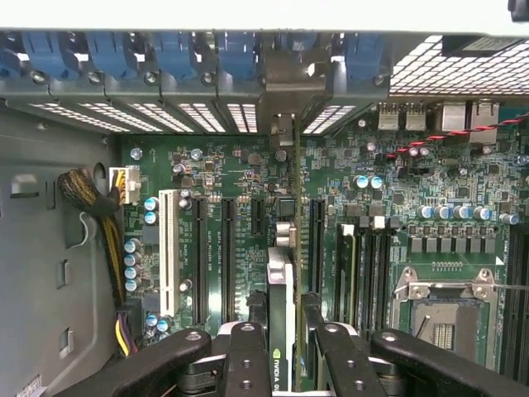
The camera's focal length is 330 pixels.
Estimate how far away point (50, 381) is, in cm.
16.4
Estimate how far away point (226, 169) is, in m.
0.229
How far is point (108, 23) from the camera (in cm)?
7.5
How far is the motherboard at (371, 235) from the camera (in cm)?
23.7
